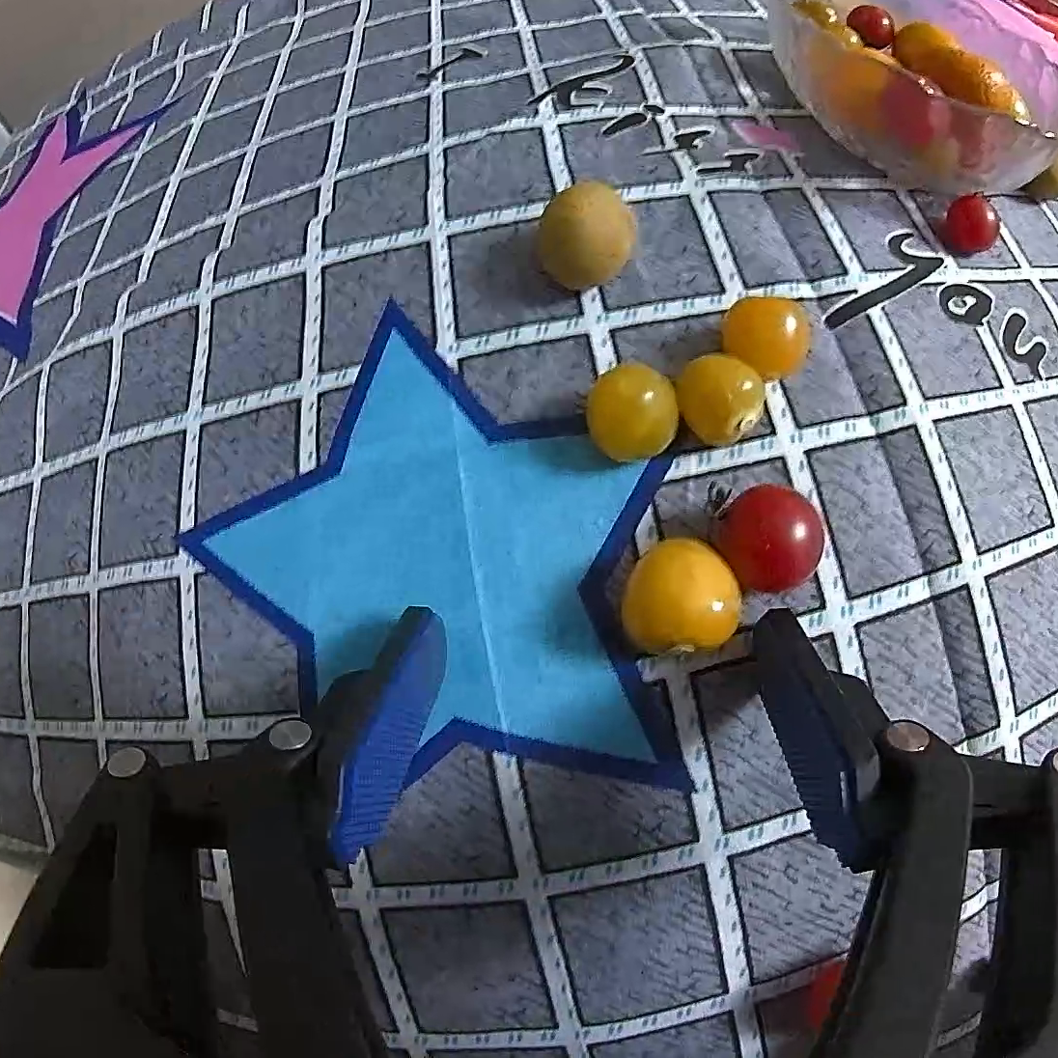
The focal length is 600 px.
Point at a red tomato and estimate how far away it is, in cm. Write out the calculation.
Position in the image: (769, 536)
Endpoints: (765, 483), (765, 594)
Size in the image = 594 - 483 = 111 px
Physical size ≈ 2.3 cm
Distance = focal length · physical size / size in the image = 600 · 2.3 / 111 = 12.4 cm
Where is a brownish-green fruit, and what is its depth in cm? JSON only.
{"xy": [587, 233], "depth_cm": 13.8}
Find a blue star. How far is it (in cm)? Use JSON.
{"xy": [454, 536], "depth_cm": 13.2}
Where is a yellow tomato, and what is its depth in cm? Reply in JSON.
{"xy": [681, 594], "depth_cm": 10.8}
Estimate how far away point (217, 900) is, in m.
0.10
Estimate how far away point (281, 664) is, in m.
0.12
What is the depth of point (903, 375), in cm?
14.6
